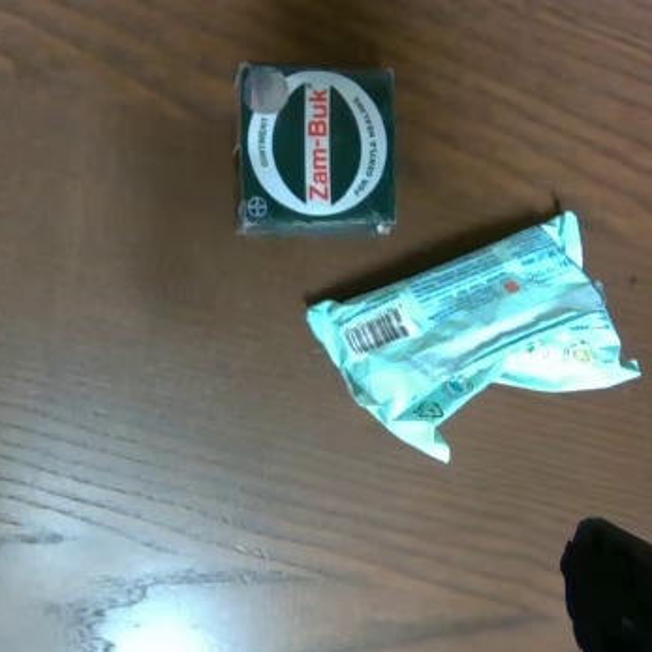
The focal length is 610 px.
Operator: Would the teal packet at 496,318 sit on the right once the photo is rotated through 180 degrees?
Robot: no
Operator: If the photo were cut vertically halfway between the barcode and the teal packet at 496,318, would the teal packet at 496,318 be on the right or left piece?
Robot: right
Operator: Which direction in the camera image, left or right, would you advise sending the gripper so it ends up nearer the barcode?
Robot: right
